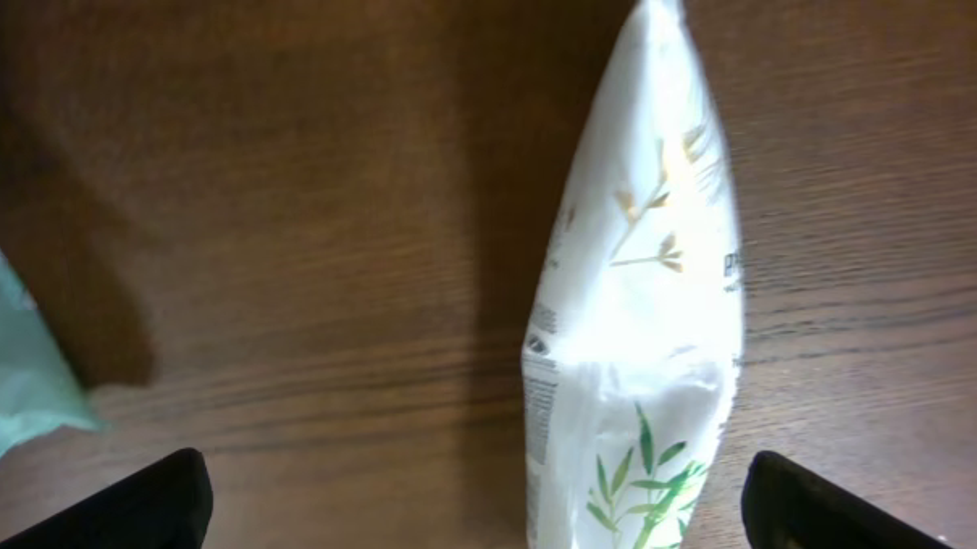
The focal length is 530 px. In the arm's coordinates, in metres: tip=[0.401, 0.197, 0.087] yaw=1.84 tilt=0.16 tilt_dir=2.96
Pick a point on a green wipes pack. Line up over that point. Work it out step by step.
Green wipes pack: pixel (18, 394)
Going straight down, the gripper lands at: (451, 312)
Offset right in the picture ≈ -0.130 m
Offset up in the picture ≈ -0.014 m
Picture right, in the arm's axes = (cos(yaw), sin(yaw)) = (cos(1.84), sin(1.84)) = (-0.266, 0.964)
Picture up, in the arm's axes = (-sin(yaw), cos(yaw)) = (-0.964, -0.266)
Move = offset right × picture right + offset up × picture up = -0.130 × (-0.266, 0.964) + (-0.014) × (-0.964, -0.266) = (0.048, -0.122) m
New position = tip + move = (0.401, 0.197) + (0.048, -0.122) = (0.449, 0.075) m
Distance to move = √(0.048² + (-0.122)²) = 0.131 m
Lined up before moving (within 0.02 m)? 0.131 ≥ 0.02, so no
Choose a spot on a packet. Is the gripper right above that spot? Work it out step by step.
Packet: pixel (632, 346)
Going straight down, the gripper lands at: (451, 312)
Offset right in the picture ≈ 0.048 m
Offset up in the picture ≈ 0.004 m
Picture right, in the arm's axes = (cos(yaw), sin(yaw)) = (cos(1.84), sin(1.84)) = (-0.266, 0.964)
Picture up, in the arm's axes = (-sin(yaw), cos(yaw)) = (-0.964, -0.266)
Move = offset right × picture right + offset up × picture up = 0.048 × (-0.266, 0.964) + 0.004 × (-0.964, -0.266) = (-0.017, 0.045) m
New position = tip + move = (0.401, 0.197) + (-0.017, 0.045) = (0.384, 0.242) m
Distance to move = √((-0.017)² + 0.045²) = 0.048 m
Lined up (within 0.02 m)? 0.048 ≥ 0.02, so no
